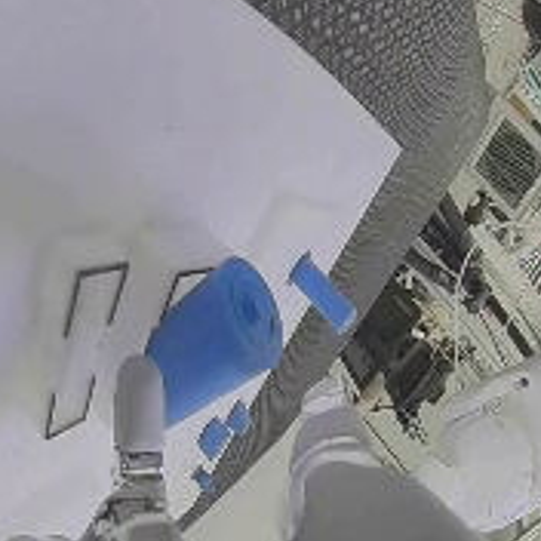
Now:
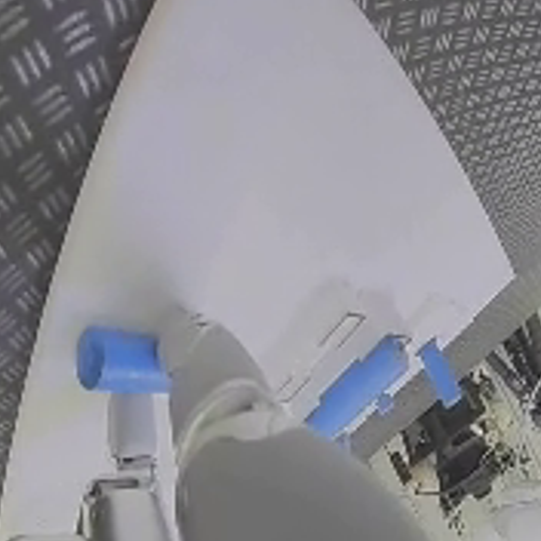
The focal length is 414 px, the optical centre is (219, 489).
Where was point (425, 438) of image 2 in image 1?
[369, 358]
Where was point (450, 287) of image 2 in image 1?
[301, 180]
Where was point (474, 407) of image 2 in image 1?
[410, 312]
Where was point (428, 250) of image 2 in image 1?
[229, 133]
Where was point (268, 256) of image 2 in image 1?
out of view
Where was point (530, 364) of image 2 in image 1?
[453, 249]
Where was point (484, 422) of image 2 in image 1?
[423, 324]
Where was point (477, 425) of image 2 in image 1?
[418, 329]
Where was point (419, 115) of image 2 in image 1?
out of view
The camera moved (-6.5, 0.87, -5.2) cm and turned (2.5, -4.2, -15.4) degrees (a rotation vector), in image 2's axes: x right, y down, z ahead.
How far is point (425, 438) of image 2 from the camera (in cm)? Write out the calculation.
Match in image 1: (369, 358)
Lens distortion: too large to triangulate
Depth ≈ 168.1 cm
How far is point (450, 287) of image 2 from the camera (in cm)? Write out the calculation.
Match in image 1: (301, 180)
Lens distortion: too large to triangulate
Depth ≈ 22.4 cm
